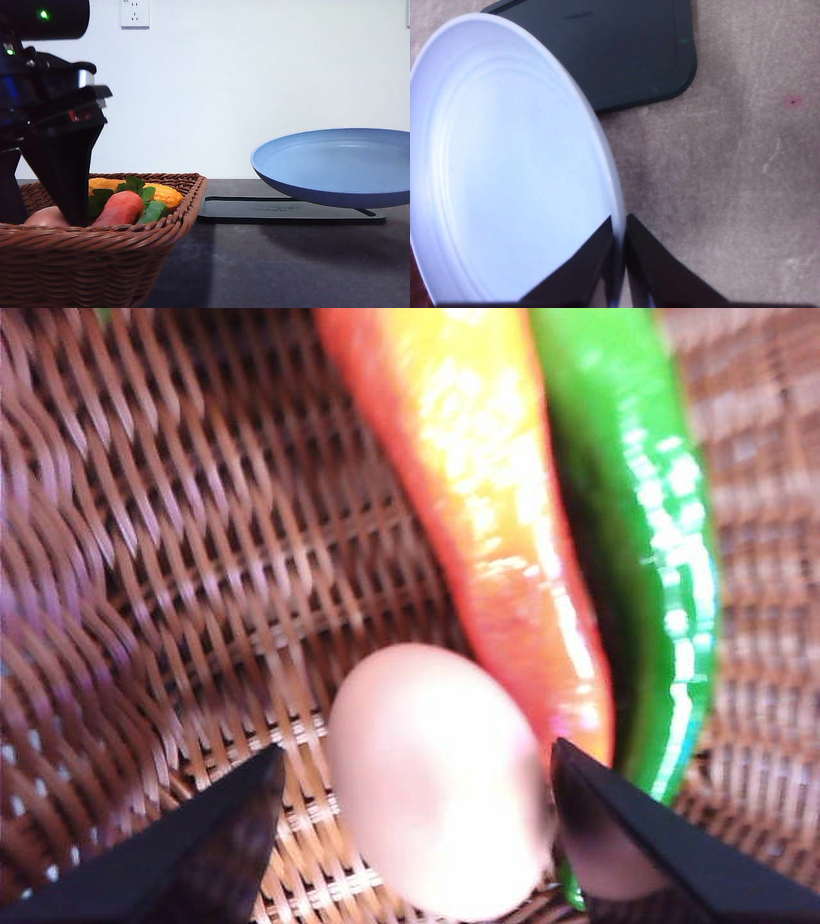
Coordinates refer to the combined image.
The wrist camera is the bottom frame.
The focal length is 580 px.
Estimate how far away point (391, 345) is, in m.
0.10
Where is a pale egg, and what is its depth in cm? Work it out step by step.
Position in the image: (435, 784)
Endpoints: (340, 806), (539, 760)
Span in pixels = √((539 - 340)² + (806 - 760)²) = 204 px
True span ≈ 4.2 cm
Depth = focal length × true span / span in pixels = 580 × 4.2 / 204 = 11.9 cm
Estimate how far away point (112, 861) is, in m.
0.08
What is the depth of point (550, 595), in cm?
12.5
